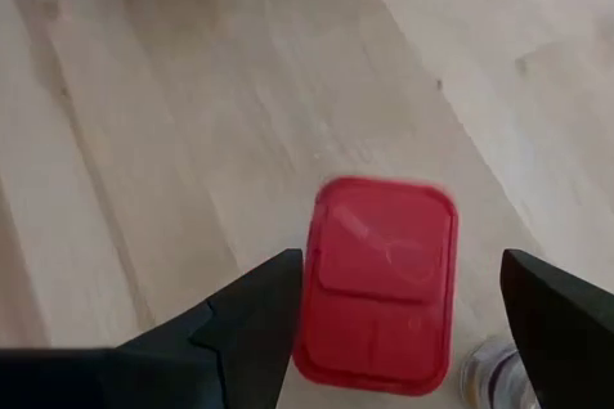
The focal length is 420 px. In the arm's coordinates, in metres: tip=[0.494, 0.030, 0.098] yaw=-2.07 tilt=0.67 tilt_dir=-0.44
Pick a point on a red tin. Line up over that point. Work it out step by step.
Red tin: pixel (377, 281)
Where the gripper would land: (399, 271)
Error right in the image: about -0.007 m
Error up in the image: about -0.002 m
Image right, in the arm's axes = (cos(yaw), sin(yaw)) = (cos(-2.07), sin(-2.07)) = (-0.479, -0.878)
Image up, in the arm's axes = (-sin(yaw), cos(yaw)) = (0.878, -0.479)
Move = error right * image right + error up * image up = -0.007 * (-0.479, -0.878) + (-0.002) * (0.878, -0.479) = (0.002, 0.007) m
New position = tip + move = (0.494, 0.030) + (0.002, 0.007) = (0.496, 0.037) m
Length of the move = sqrt(0.002^2 + 0.007^2) = 0.007 m
Lined up before the move (within 0.02 m)? 0.007 < 0.02, so yes
